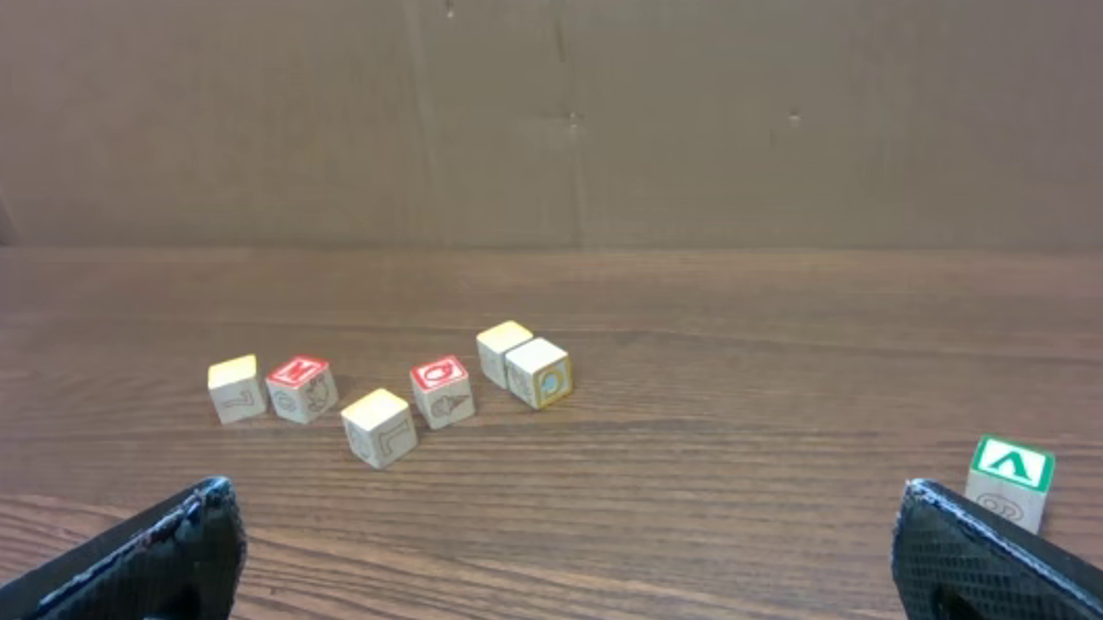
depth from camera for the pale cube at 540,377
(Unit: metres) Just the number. 0.423
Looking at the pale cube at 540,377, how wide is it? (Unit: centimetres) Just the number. 4.4
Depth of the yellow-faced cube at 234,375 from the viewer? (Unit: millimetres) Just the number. 449
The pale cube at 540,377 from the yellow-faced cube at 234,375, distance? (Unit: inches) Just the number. 8.1
